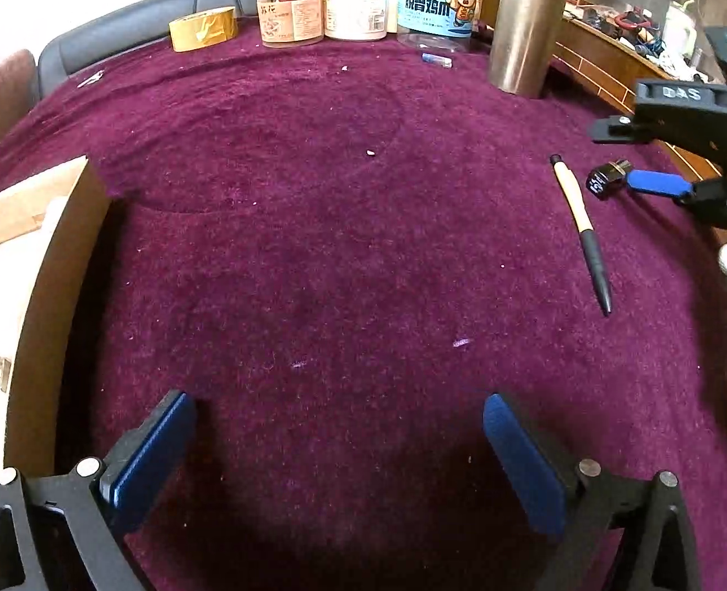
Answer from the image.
The cardboard box at x=59, y=278 is at a depth of 0.10 metres.
The segment joining the spot at pixel x=205, y=474 and the cardboard box at x=59, y=278 has a length of 0.11 metres.
The difference in camera distance, the spot at pixel x=430, y=272 minus the spot at pixel x=140, y=494, is 0.08 metres.
